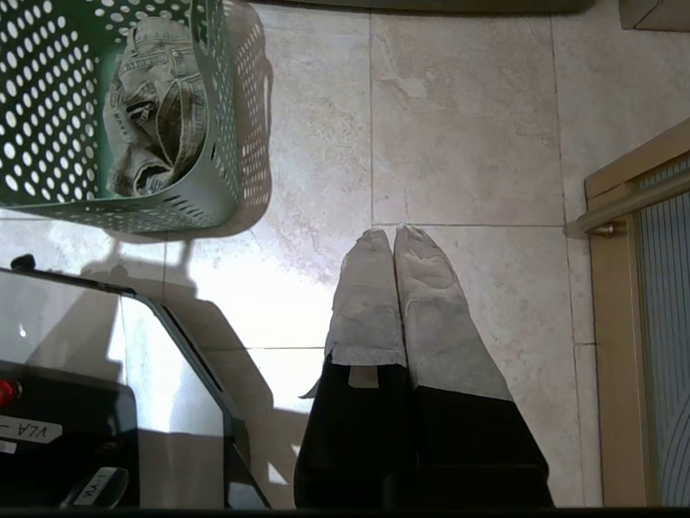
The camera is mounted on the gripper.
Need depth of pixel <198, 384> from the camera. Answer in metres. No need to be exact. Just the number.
0.49
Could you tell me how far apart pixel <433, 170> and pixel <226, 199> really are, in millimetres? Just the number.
357
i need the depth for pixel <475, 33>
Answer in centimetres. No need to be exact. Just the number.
83
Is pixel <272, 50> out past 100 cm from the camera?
No
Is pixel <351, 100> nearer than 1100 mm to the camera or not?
Yes
